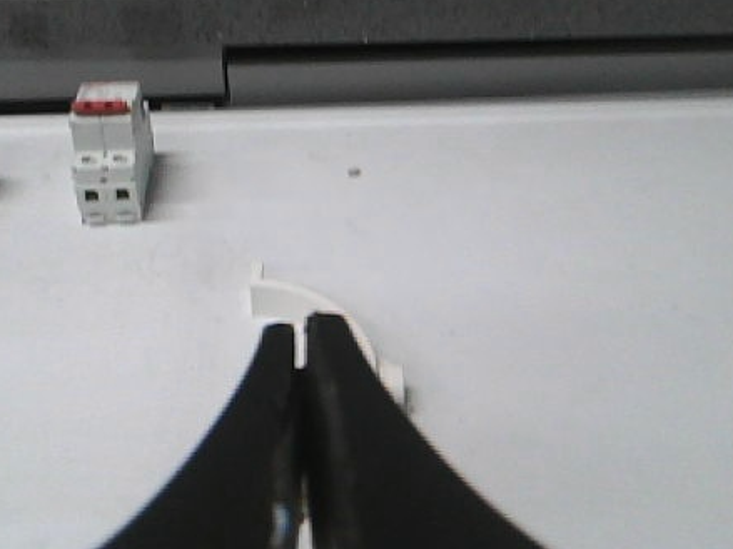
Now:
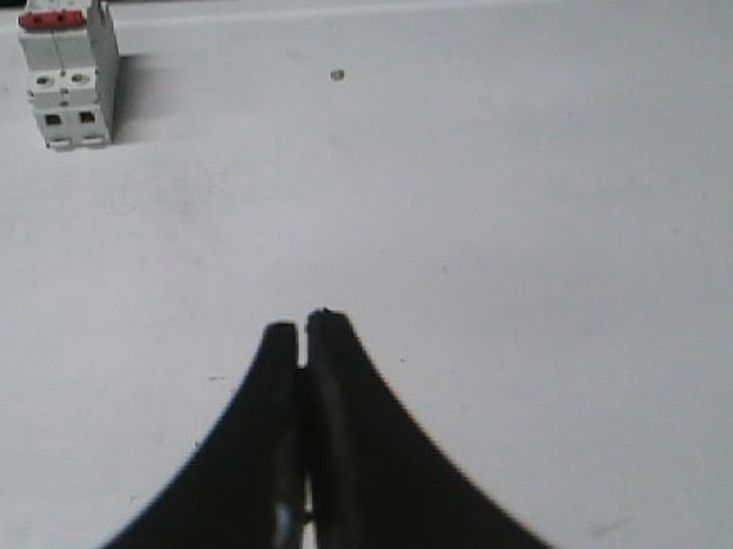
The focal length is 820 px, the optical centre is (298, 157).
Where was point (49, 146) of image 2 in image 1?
[84, 221]
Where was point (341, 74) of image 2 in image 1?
[358, 172]
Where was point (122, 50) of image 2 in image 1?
[157, 148]
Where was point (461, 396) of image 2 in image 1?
[470, 444]
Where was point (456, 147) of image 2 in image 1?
[464, 237]
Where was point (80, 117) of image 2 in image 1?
[117, 194]
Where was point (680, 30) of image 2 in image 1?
[671, 152]
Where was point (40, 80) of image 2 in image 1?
[84, 159]
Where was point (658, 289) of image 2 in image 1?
[660, 359]
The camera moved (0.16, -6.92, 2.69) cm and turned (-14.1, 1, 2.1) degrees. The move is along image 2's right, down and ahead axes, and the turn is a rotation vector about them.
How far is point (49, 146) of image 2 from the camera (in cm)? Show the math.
Match in image 1: (84, 221)
Lens distortion: small
Without the rotation = (84, 221) rotated by (14.1, -1, -2.1) degrees = (65, 26)
Disparity in y = 26 - 146 = -120 px
Pixels from centre = 26 - 157 = -131 px
Depth = (focal length * move down - pixels from centre * move ahead) / disparity = (820 * (-6.92) - (-131) * 2.69) / (-120) = (-5674.4 - (-352.39)) / (-120) = -5322.01 / (-120) = 44.4 cm
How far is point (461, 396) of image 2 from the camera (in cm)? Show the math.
Match in image 1: (470, 444)
Lens distortion: small
Without the rotation = (470, 444) rotated by (14.1, -1, -2.1) degrees = (453, 225)
Disparity in y = 225 - 396 = -171 px
Pixels from centre = 225 - 157 = 68 px
Depth = (focal length * move down - pixels from centre * move ahead) / disparity = (820 * (-6.92) - 68 * 2.69) / (-171) = (-5674.4 - 182.92) / (-171) = -5857.32 / (-171) = 34.3 cm
